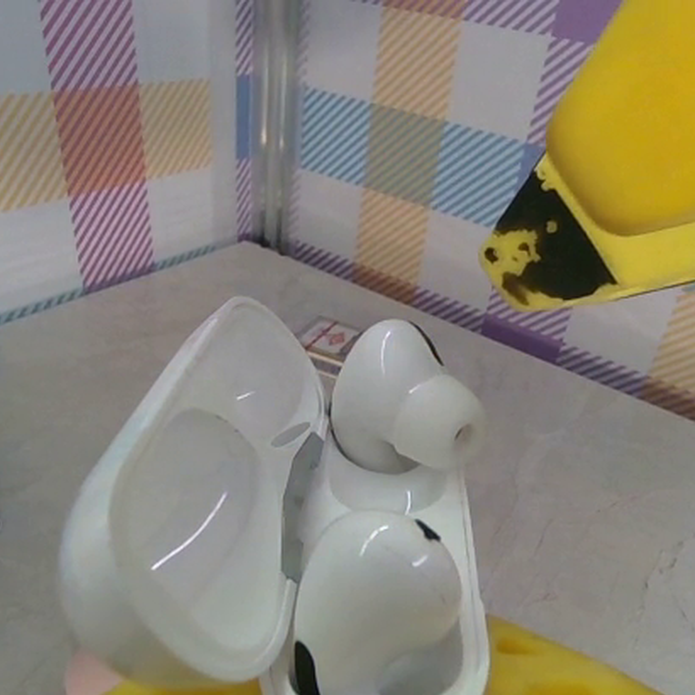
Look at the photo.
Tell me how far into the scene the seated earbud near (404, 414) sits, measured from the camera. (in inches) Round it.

Measured from the camera, the seated earbud near (404, 414) is 3 in away.

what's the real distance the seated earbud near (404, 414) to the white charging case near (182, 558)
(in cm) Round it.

The actual distance between the seated earbud near (404, 414) and the white charging case near (182, 558) is close to 4 cm.

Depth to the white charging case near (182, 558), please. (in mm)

The estimated depth of the white charging case near (182, 558) from the camera is 54 mm.

